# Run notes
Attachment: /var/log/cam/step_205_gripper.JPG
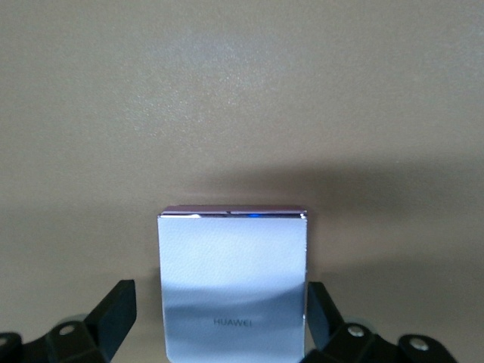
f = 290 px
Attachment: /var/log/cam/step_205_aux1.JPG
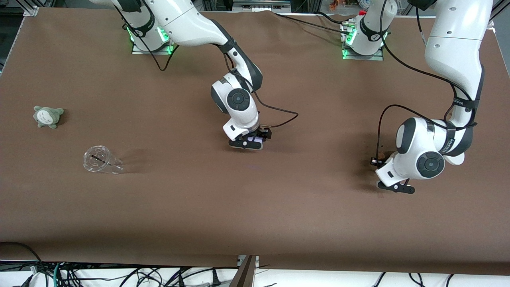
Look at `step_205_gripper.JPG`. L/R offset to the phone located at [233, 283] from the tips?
5 mm right.
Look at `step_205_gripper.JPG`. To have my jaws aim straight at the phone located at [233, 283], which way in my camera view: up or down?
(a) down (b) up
b
